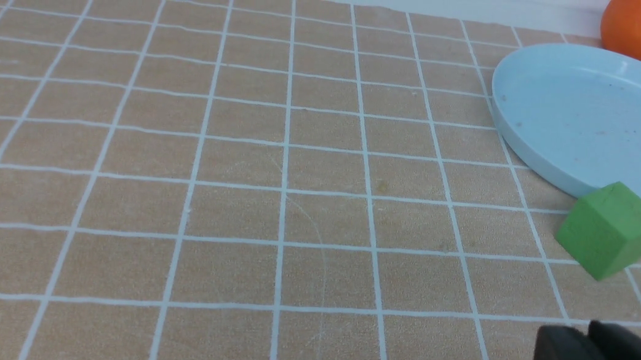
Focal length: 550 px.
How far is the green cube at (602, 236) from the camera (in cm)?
29.7
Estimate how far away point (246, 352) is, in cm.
23.4
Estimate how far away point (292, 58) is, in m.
0.396
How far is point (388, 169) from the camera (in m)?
0.332
